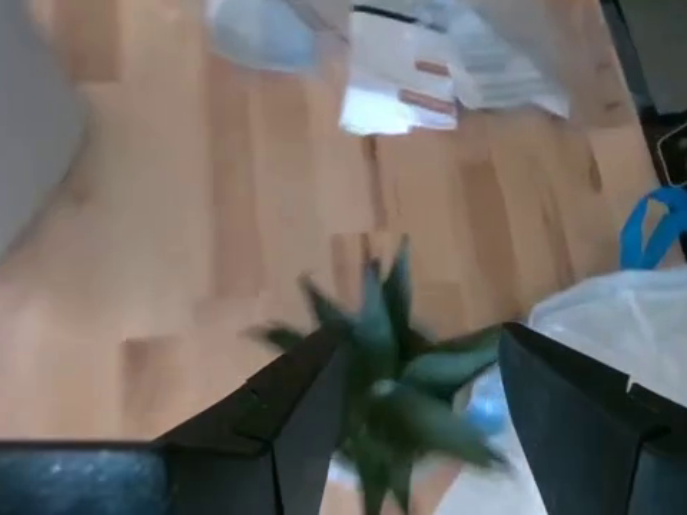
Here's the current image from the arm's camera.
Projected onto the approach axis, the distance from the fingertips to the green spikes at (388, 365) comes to 7.4 centimeters.
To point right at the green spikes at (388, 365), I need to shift 0.5 centimeters left and 5.3 centimeters down.
